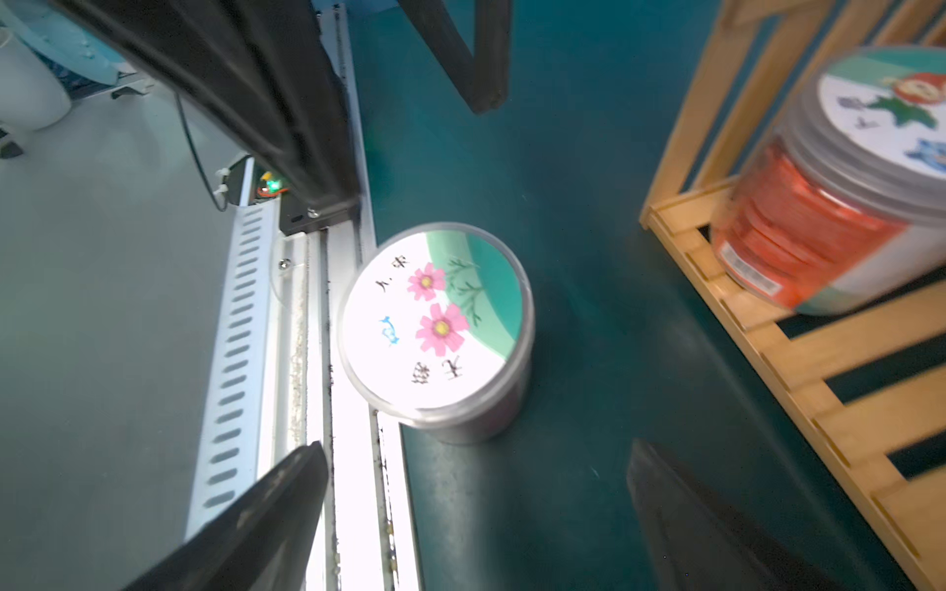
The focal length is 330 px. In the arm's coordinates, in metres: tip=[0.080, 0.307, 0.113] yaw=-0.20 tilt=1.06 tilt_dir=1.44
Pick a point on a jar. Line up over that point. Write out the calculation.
Jar: at (829, 224)
Going straight down, the gripper lands at: (499, 489)
Error right in the image ≈ 0.148 m
Error up in the image ≈ 0.084 m
Image right, in the arm's axes = (cos(yaw), sin(yaw)) = (cos(-0.20), sin(-0.20)) = (0.980, -0.199)
Image up, in the arm's axes = (-sin(yaw), cos(yaw)) = (0.199, 0.980)
Move = error right × image right + error up × image up = 0.148 × (0.980, -0.199) + 0.084 × (0.199, 0.980) = (0.162, 0.053) m
Target = tip + move = (0.080, 0.307) + (0.162, 0.053) = (0.242, 0.360) m
Distance to move = √(0.162² + 0.053²) = 0.170 m
Lined up already (within 0.02 m)? 0.170 ≥ 0.02, so no
